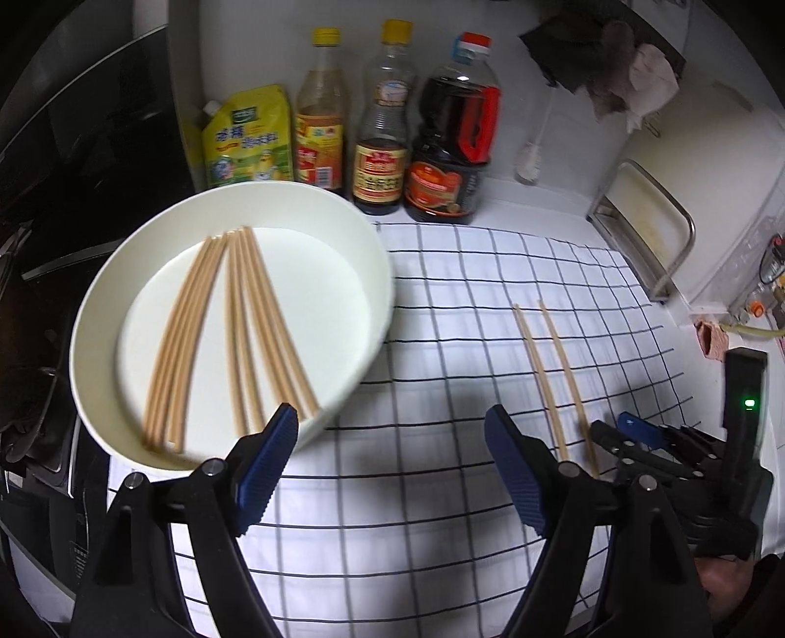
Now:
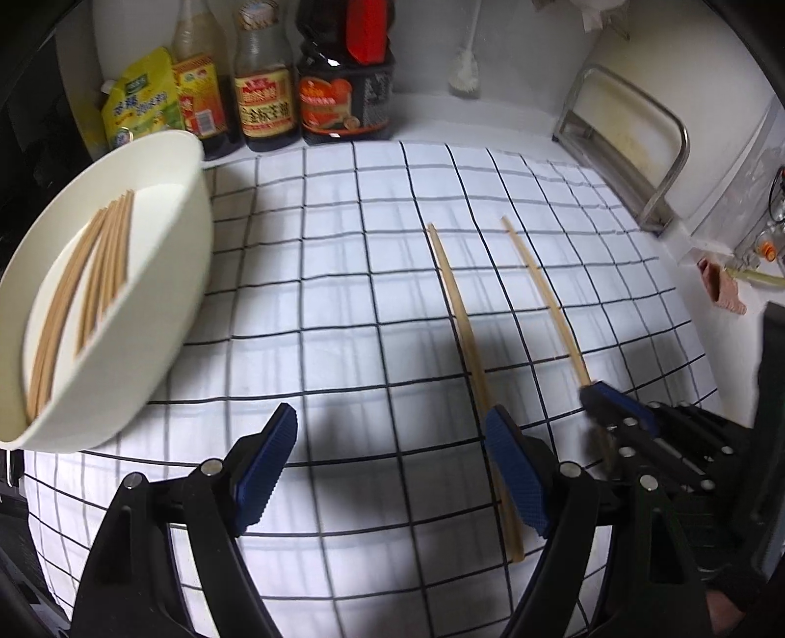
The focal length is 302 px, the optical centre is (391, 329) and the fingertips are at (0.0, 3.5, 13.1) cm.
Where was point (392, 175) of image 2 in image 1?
[485, 259]
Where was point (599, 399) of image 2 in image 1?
[605, 429]
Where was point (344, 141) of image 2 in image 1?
[444, 221]
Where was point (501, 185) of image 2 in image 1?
[557, 272]
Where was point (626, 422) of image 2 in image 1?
[626, 443]
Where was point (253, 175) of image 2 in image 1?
[380, 242]
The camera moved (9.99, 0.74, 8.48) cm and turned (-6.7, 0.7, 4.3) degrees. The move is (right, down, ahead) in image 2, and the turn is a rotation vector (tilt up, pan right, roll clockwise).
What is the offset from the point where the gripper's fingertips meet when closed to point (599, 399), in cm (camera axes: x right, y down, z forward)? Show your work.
Same point in image 1: (605, 429)
Lens distortion: too large to triangulate
Estimated depth ≈ 14.9 cm
Right of the camera ≈ 12.8 cm
Down from the camera ≈ 4.3 cm
From the fingertips = (right, down, depth) - fingertips = (12.8, 4.3, 14.9) - (0.0, 3.5, 13.1) = (12.8, 0.8, 1.8) cm
If I closed now, would that point be between the fingertips? no
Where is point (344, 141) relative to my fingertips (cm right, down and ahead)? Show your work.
Same point in image 1: (444, 221)
Lens distortion: too large to triangulate
Estimated depth ≈ 26.2 cm
Right of the camera ≈ -4.9 cm
Down from the camera ≈ -19.3 cm
From the fingertips = (right, down, depth) - fingertips = (-4.9, -19.3, 26.2) - (0.0, 3.5, 13.1) = (-4.9, -22.8, 13.1) cm
If I closed now, would that point be between the fingertips? no
